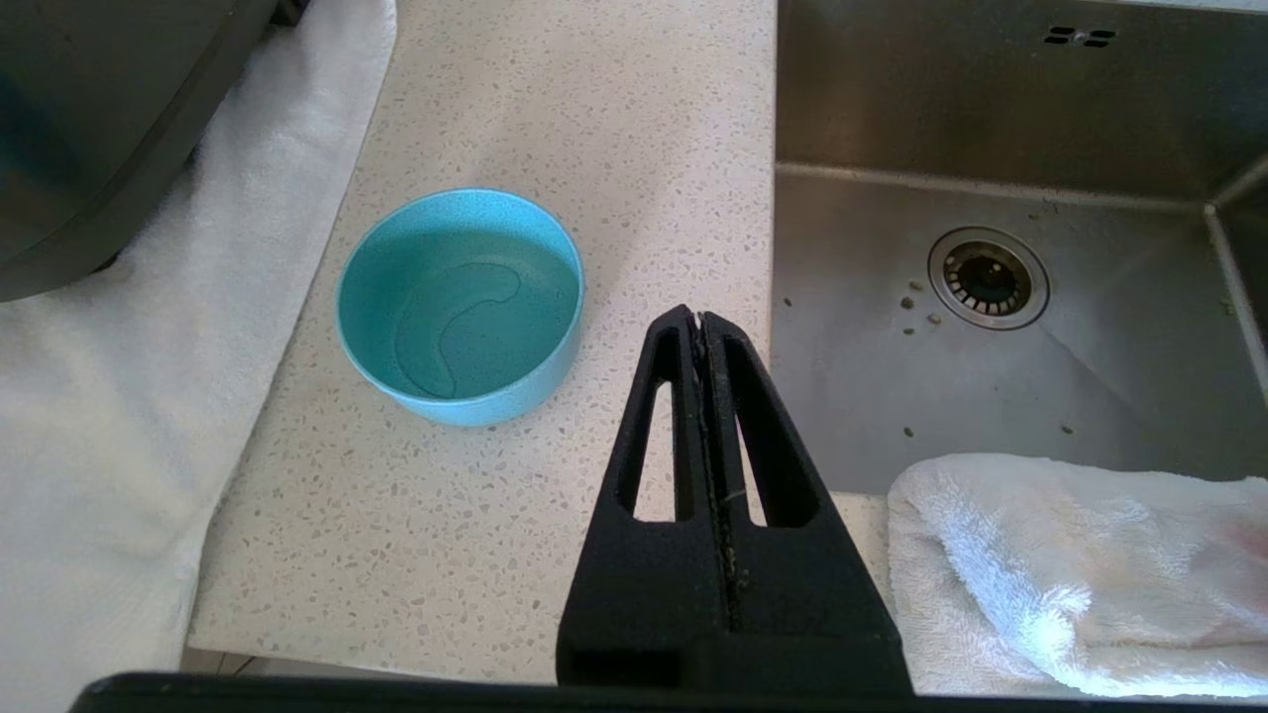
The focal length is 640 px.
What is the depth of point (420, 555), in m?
0.296
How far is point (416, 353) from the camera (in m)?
0.330
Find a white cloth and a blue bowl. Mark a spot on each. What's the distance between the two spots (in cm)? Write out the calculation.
White cloth: pixel (139, 350), depth: about 33.0 cm
Blue bowl: pixel (460, 283), depth: about 34.0 cm
Gap across the image: about 16.9 cm
Depth gap = 34.0 - 33.0 = 1.0 cm
Total distance = sqrt(gap across the image^2 + depth gap^2) = sqrt(16.9^2 + 1.0^2) = 16.9 cm
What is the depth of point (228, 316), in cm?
34.1
